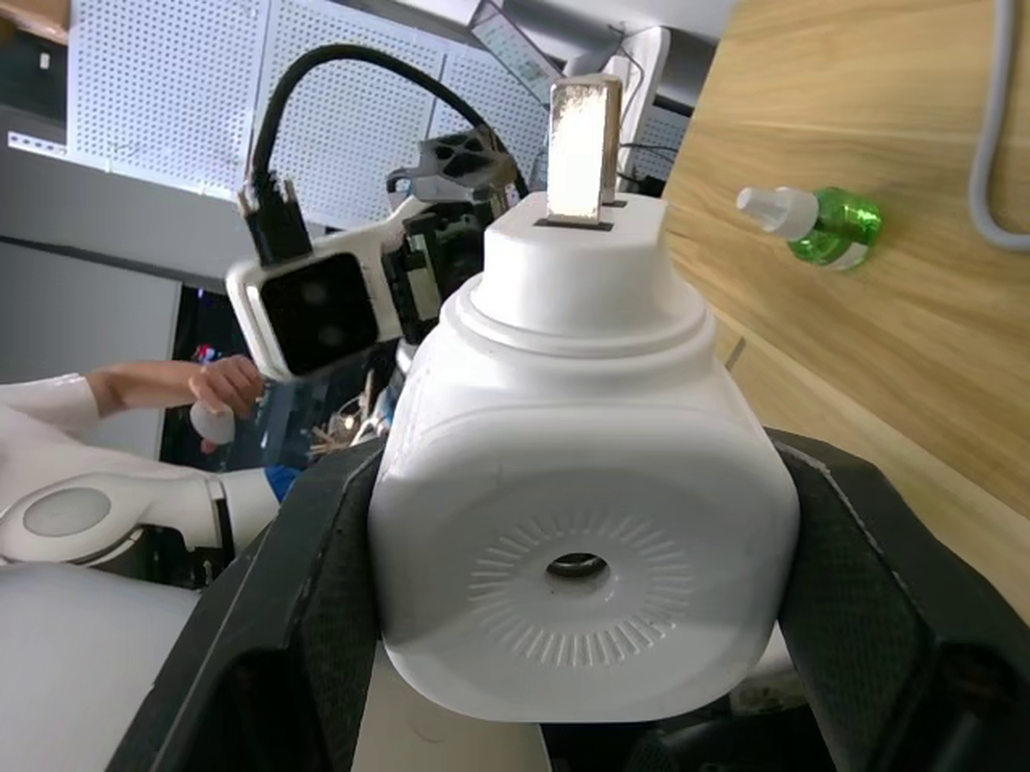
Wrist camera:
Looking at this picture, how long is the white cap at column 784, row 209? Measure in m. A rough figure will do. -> around 0.04 meters
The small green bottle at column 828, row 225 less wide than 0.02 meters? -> no
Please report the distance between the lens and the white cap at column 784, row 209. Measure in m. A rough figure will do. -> around 0.34 meters
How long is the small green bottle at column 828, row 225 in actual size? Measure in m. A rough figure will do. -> around 0.08 meters
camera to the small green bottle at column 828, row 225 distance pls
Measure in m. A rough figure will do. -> around 0.35 meters
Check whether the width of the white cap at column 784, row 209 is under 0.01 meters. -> no
